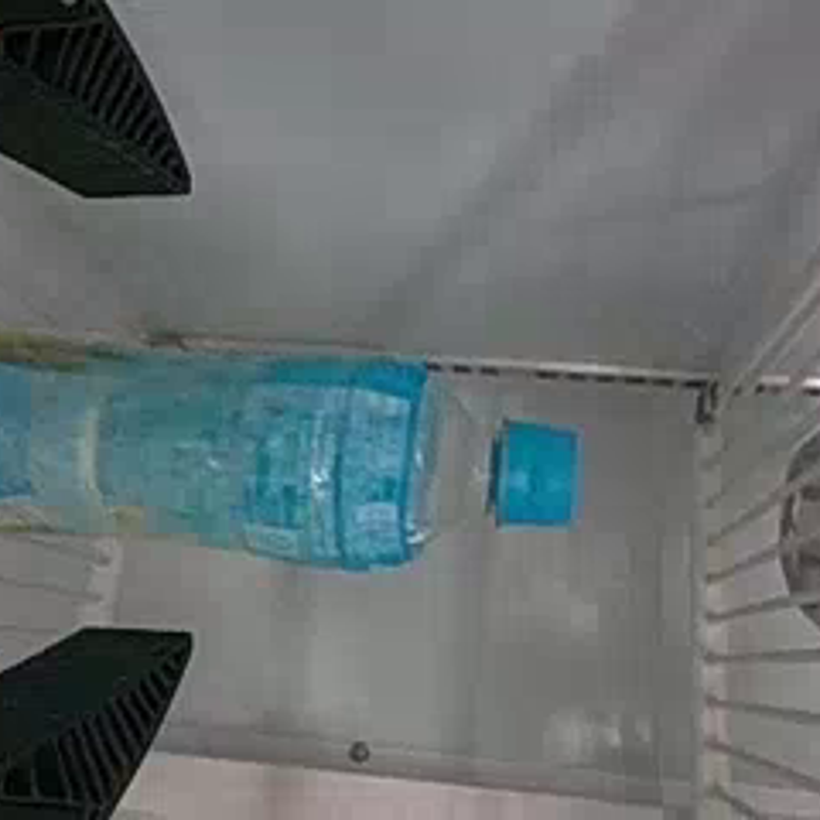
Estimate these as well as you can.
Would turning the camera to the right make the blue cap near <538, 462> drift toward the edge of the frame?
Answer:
no
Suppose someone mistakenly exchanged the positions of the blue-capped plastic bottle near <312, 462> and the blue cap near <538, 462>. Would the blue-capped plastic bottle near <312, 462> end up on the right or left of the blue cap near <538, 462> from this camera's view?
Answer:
right
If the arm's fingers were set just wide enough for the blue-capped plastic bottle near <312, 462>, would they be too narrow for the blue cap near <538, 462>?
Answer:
no
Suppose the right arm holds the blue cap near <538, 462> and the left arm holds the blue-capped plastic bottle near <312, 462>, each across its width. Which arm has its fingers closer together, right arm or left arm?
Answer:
right arm
